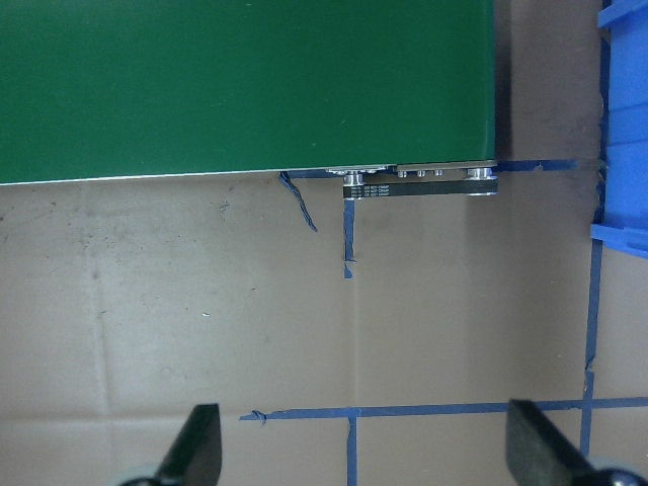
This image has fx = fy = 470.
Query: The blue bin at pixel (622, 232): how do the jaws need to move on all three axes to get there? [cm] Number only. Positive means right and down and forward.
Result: [23.6, -4.6, 23.7]
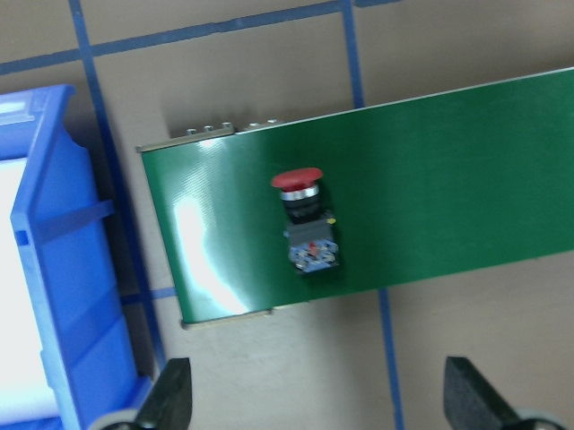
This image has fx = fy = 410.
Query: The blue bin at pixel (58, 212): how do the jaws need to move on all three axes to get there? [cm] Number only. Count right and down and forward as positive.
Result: [-18.6, -4.4, 15.8]
